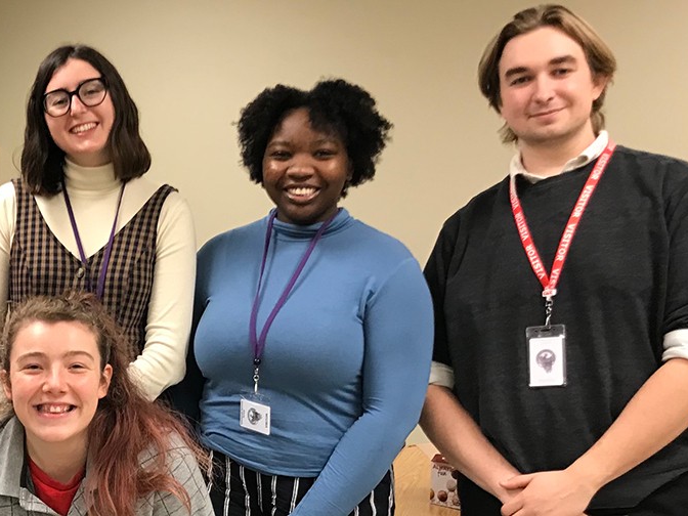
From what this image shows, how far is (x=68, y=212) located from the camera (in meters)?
1.63

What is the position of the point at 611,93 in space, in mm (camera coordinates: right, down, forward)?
(1260, -773, 3074)

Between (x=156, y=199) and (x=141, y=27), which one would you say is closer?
(x=156, y=199)

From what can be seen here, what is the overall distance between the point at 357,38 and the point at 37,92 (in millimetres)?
2024

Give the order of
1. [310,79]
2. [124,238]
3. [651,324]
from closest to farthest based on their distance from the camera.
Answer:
[651,324] < [124,238] < [310,79]

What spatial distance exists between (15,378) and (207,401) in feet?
1.42

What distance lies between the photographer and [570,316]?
139 cm

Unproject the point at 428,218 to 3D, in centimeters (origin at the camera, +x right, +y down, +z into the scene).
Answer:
(43, -20, 333)

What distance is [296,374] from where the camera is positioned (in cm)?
147

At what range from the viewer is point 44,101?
5.35ft

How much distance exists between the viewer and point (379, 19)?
3.31 metres

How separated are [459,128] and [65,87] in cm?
211

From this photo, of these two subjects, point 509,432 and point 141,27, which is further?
point 141,27

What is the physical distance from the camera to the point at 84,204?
1658 millimetres

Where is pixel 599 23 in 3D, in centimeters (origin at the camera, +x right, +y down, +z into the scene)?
(120, -110, 307)

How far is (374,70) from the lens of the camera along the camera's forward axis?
3332mm

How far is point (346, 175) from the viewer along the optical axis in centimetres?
168

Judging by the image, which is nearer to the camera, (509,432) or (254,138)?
(509,432)

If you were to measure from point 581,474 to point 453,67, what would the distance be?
7.86 ft

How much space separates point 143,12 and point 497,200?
8.75ft

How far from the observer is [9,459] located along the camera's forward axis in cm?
139

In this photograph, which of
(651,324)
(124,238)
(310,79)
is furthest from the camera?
(310,79)

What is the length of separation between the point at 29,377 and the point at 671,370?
1292mm
